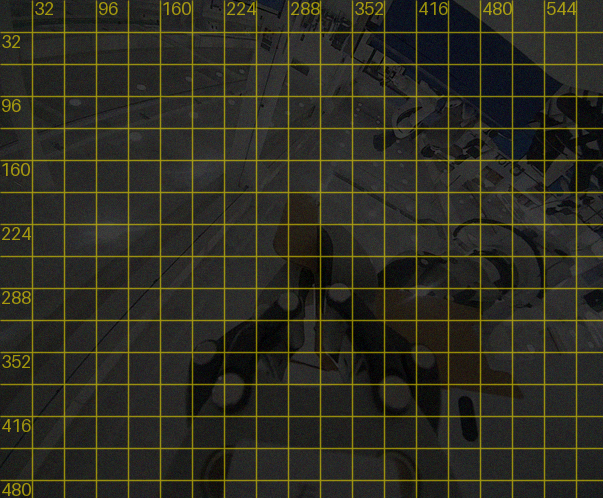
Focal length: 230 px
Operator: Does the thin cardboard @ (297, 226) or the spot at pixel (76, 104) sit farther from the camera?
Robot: the spot at pixel (76, 104)
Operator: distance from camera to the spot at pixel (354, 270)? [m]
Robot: 0.10 m
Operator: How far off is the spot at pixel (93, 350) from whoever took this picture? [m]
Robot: 2.27 m
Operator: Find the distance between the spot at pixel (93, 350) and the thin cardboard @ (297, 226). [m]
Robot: 3.49 m
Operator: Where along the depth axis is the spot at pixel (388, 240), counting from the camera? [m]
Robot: 5.15 m
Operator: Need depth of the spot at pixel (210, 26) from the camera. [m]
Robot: 5.25 m
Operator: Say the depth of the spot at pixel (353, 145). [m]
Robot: 6.99 m
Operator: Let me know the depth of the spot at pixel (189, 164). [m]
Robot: 4.39 m
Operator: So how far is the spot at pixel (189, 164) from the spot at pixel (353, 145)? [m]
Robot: 4.82 m
